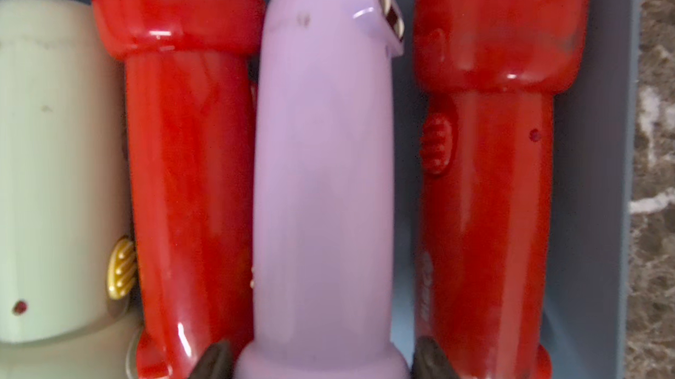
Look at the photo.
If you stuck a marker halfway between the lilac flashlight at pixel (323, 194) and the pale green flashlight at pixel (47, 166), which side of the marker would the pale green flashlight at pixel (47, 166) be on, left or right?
Left.
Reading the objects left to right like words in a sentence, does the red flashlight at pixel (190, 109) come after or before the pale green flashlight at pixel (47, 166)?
After.
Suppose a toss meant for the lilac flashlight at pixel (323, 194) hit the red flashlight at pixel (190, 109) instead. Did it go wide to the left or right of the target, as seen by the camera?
Left.
